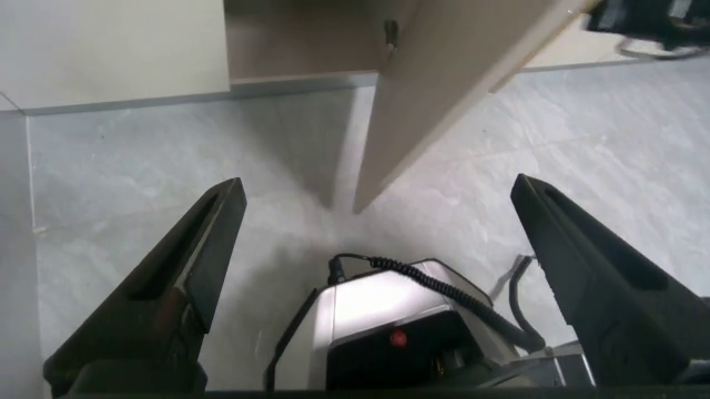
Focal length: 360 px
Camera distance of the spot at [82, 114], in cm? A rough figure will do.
approx. 84 cm
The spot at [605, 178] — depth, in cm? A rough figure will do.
approx. 124 cm
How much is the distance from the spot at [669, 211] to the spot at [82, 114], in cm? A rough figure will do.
approx. 185 cm
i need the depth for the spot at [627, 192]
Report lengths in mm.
approx. 1257 mm
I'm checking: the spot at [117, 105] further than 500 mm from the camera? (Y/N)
Y
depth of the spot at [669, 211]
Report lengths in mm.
approx. 1286 mm
